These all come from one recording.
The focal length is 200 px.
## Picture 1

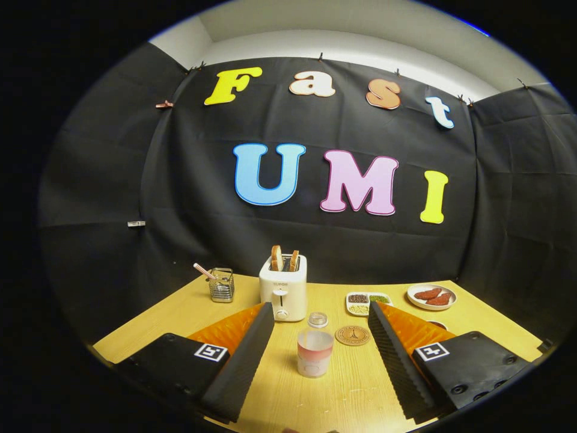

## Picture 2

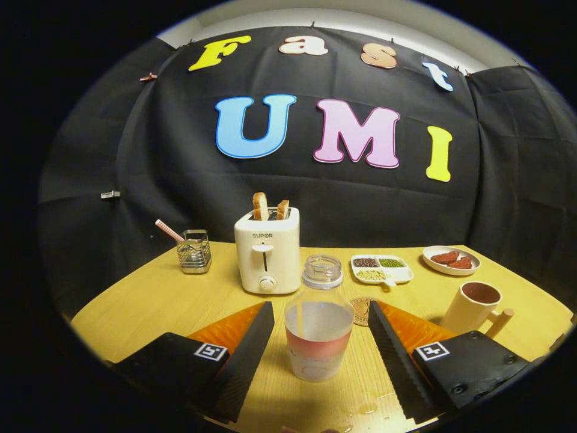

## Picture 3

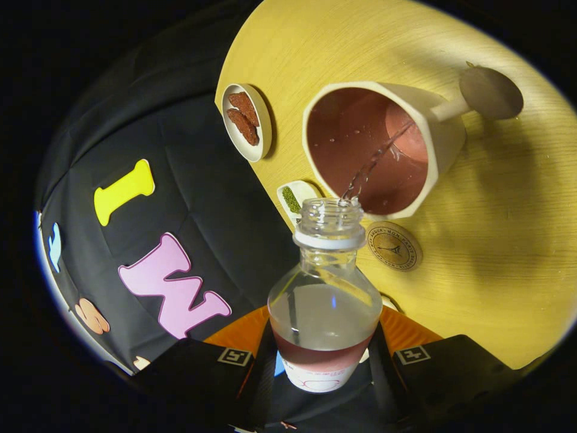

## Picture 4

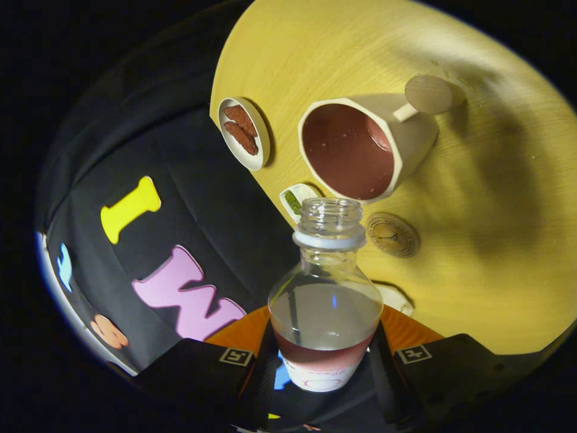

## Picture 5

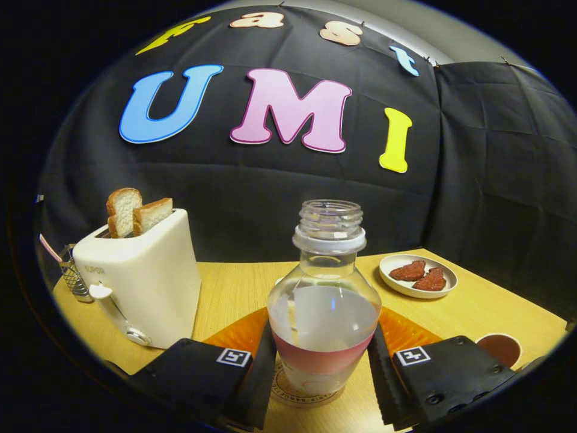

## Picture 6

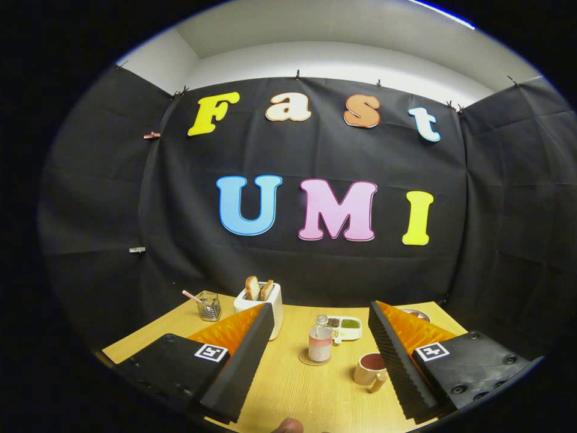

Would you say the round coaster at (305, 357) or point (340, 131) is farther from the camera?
In this photo, of the round coaster at (305, 357) and point (340, 131), the more distant one is point (340, 131).
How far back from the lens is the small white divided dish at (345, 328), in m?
The z-distance from the camera to the small white divided dish at (345, 328) is 0.546 m.
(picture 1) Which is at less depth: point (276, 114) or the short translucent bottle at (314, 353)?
Of point (276, 114) and the short translucent bottle at (314, 353), the camera is closer to the short translucent bottle at (314, 353).
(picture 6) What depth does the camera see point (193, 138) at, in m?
The distance from the camera to point (193, 138) is 0.918 m.
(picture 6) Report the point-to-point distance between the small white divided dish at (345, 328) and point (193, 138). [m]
Point (193, 138) lies at a distance from the small white divided dish at (345, 328) of about 1.225 m.
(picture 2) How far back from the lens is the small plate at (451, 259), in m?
From the look of it, the small plate at (451, 259) is 0.423 m from the camera.
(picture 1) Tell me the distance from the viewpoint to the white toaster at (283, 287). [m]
In camera coordinates, the white toaster at (283, 287) has a depth of 0.432 m.
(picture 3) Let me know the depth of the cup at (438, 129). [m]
The cup at (438, 129) appears at a camera distance of 0.054 m.
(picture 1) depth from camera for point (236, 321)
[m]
From the look of it, point (236, 321) is 0.112 m from the camera.
